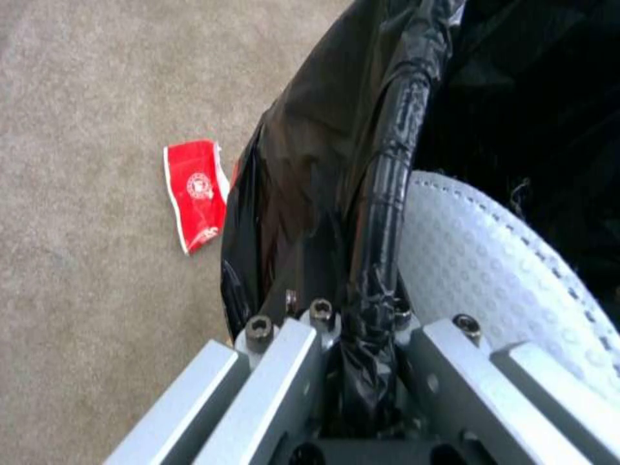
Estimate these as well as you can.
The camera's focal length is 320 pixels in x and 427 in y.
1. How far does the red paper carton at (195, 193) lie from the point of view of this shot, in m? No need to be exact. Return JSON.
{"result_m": 0.54}
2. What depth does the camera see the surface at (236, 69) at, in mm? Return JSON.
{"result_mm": 758}
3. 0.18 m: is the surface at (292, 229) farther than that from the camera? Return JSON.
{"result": false}
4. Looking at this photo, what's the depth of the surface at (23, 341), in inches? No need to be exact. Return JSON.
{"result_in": 16}
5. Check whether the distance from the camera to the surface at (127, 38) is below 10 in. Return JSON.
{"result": false}
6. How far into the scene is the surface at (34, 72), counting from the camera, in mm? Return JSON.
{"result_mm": 549}
